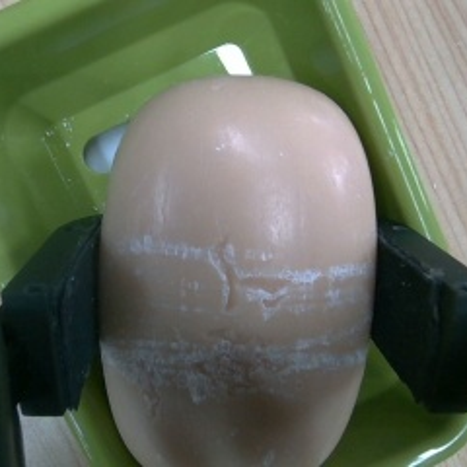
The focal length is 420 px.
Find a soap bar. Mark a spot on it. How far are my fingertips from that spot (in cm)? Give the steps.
Where the fingertips would meet: at (240, 257), depth: about 11.2 cm
Soap bar: at (238, 248), depth: about 7.0 cm
Forward = object depth - fingertip depth = 7.0 - 11.2 = -4.2 cm
Right of the fingertips: about -0.4 cm
Down from the fingertips: about -0.4 cm
Total distance = sqrt(forward^2 + right^2 + down^2) = sqrt((-4.2)^2 + (-0.4)^2 + (-0.4)^2) = 4.2 cm
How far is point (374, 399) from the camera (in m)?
0.10
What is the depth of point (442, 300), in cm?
6.9
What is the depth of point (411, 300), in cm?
7.4
